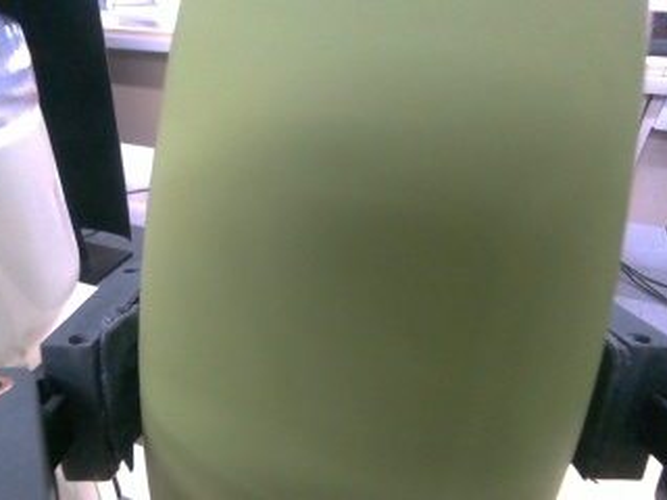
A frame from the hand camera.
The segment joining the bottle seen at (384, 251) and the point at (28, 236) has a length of 9 centimeters.
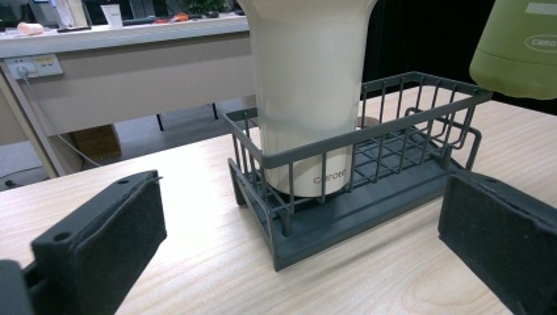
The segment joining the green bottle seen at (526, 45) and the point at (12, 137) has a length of 174 centimeters.
